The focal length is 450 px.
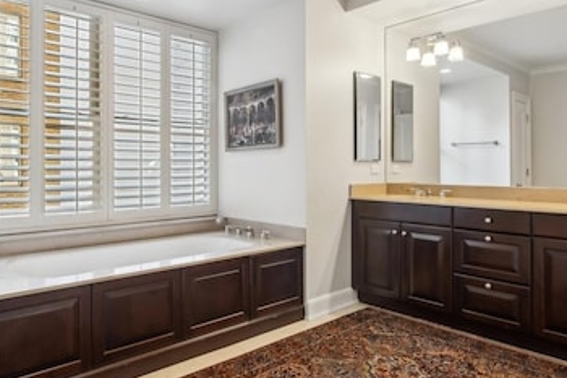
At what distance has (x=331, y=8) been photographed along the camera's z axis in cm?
345

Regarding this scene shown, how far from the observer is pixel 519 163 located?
133 inches

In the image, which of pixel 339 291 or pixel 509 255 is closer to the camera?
pixel 509 255

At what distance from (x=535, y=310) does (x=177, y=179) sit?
8.67 feet

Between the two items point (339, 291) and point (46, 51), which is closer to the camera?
point (46, 51)

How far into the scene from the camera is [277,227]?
349 cm

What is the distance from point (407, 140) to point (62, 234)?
285 cm

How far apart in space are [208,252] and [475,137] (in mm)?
2231

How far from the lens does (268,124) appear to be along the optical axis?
349 cm

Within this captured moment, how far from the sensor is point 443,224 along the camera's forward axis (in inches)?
128

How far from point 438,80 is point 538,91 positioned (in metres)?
0.74

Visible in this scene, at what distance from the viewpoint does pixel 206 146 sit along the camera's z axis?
12.9 ft

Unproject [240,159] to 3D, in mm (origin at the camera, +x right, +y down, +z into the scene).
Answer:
(-379, -251, 3800)

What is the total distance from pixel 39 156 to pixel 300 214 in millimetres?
1869

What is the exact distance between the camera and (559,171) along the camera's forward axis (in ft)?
10.5

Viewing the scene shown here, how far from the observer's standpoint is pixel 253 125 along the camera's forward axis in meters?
3.61

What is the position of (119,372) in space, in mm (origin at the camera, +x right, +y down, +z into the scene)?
(-871, 959, 2317)

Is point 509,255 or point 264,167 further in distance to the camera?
point 264,167

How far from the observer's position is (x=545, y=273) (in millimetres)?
2821

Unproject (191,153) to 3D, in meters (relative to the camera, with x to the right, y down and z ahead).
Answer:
(-0.80, -0.31, 3.81)

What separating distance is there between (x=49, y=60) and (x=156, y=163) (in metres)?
1.09
